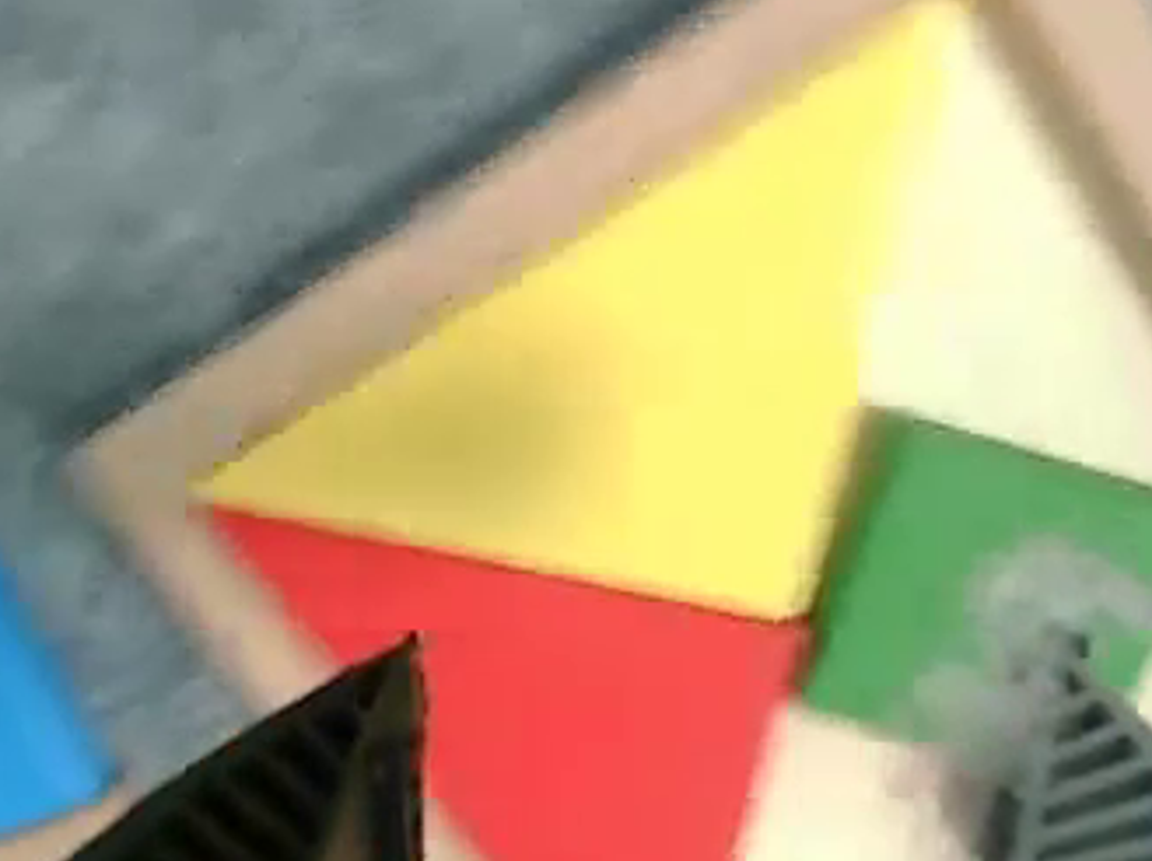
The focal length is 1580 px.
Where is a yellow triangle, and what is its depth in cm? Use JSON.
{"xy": [632, 418], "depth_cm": 17.0}
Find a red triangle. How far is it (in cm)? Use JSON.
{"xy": [593, 715], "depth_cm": 18.2}
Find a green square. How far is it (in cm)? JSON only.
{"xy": [975, 533], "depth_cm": 17.0}
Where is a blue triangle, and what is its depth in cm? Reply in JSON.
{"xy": [1, 757], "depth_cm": 19.2}
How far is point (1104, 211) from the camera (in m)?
0.16
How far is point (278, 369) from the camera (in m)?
0.17
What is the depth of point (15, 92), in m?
0.17
